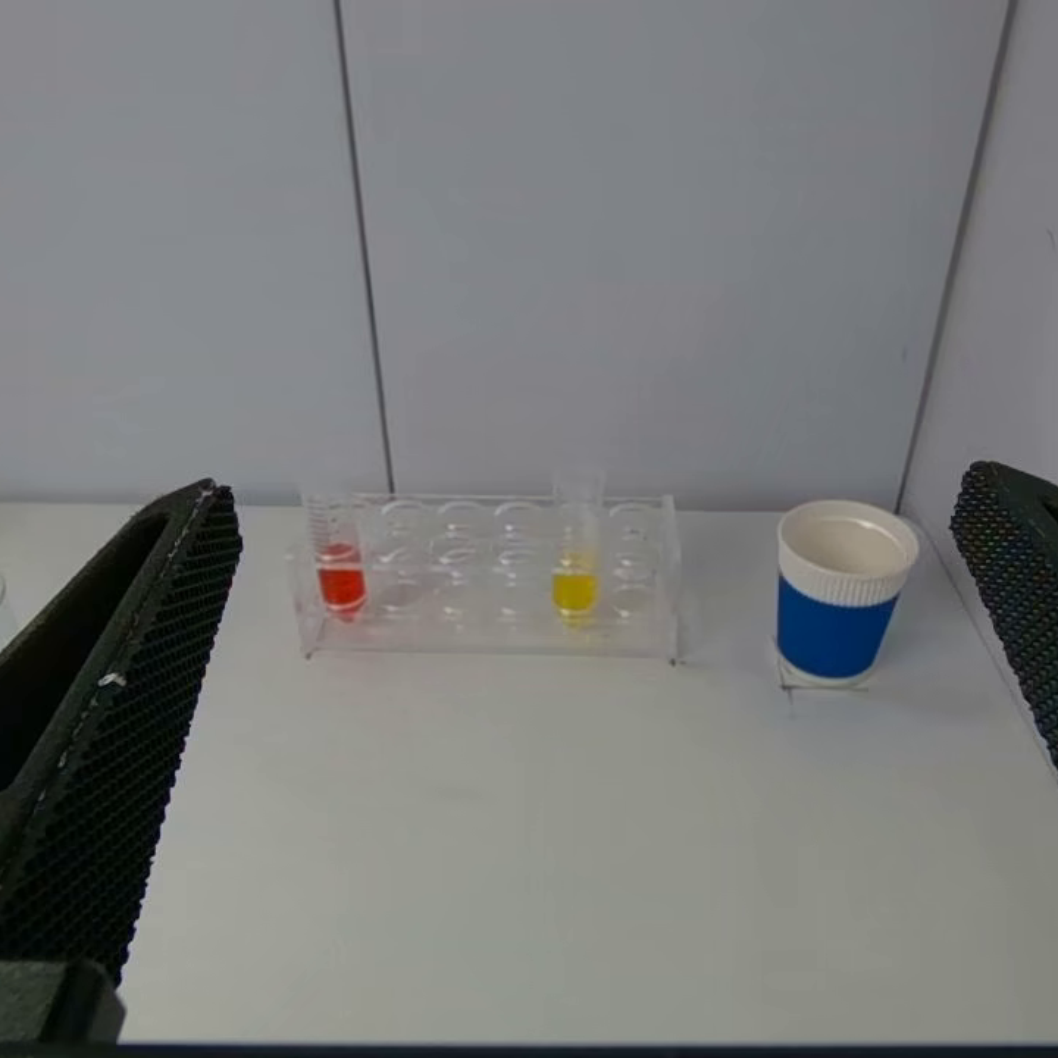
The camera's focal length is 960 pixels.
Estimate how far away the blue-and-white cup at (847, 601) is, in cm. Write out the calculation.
Actual span ≈ 10.7 cm
Edges: (846, 686), (849, 502)
Apparent span = sqrt((849 - 846)^2 + (686 - 502)^2) = 184 px
Depth = focal length * actual span / apparent span = 960 * 10.7 / 184 = 55.8 cm
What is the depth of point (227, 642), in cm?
61.6
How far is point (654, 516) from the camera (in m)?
0.721
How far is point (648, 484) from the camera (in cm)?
74.2
